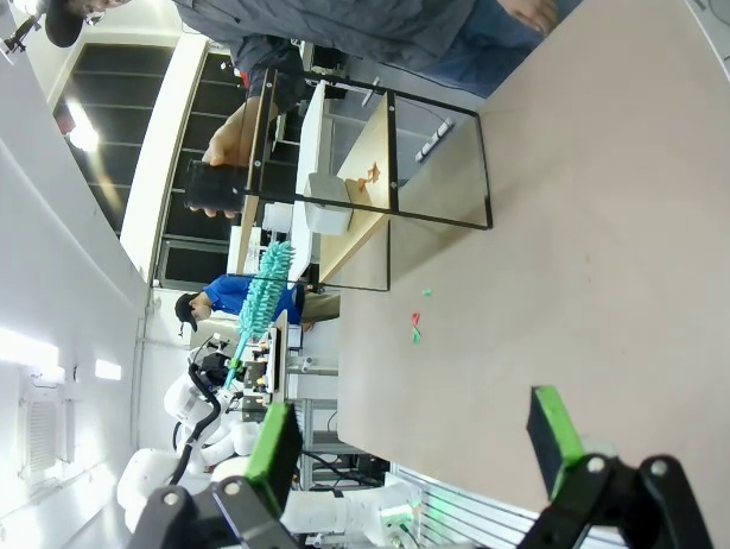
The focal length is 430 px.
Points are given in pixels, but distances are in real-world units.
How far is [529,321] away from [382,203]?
24.2 centimetres

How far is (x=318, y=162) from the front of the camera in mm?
2051

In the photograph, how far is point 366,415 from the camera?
1.035 metres

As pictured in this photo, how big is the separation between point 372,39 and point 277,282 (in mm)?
635

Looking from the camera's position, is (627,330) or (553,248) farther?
(553,248)

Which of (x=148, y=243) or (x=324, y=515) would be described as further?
(x=148, y=243)

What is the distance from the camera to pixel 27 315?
207.4 centimetres

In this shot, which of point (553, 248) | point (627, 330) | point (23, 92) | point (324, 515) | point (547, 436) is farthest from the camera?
point (23, 92)

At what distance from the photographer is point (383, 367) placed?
95.7 centimetres

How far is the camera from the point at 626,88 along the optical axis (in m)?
0.375

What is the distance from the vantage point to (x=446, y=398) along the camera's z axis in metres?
0.677

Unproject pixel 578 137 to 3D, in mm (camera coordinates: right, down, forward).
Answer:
(251, -162, 450)

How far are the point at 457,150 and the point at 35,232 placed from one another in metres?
2.534

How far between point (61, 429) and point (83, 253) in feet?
4.496

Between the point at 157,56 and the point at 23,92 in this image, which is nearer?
the point at 23,92

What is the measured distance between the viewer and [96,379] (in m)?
3.328

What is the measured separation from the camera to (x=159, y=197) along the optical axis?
4.896 m

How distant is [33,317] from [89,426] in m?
1.477

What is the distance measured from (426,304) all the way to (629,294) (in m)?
0.451

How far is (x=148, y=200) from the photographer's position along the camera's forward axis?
15.894ft

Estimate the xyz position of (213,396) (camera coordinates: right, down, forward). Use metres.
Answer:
(-0.398, 0.318, 1.059)

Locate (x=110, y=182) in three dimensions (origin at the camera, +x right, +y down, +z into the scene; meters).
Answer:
(-3.166, -1.169, 4.702)

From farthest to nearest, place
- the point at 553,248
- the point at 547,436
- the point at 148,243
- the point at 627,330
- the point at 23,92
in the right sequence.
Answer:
the point at 148,243 > the point at 23,92 > the point at 553,248 > the point at 627,330 > the point at 547,436
